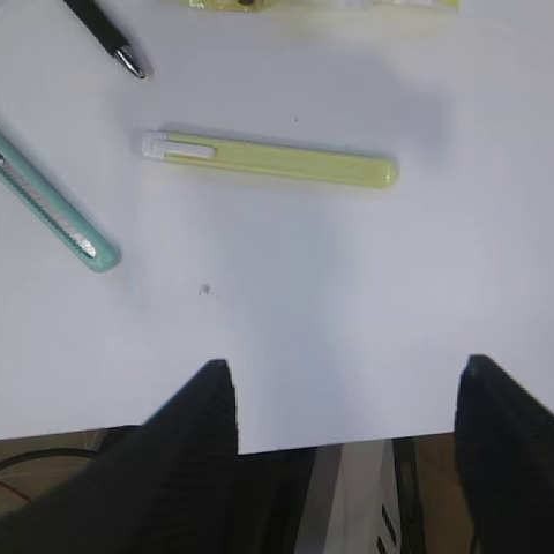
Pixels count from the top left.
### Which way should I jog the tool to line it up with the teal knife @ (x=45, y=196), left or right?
left

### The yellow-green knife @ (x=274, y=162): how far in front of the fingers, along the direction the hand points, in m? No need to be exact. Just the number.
0.18

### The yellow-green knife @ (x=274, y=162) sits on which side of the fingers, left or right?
left

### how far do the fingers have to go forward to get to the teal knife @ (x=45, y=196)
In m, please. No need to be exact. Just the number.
0.19

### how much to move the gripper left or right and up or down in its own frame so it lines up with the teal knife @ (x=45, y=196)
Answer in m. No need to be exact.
0.15 left / 0.02 down

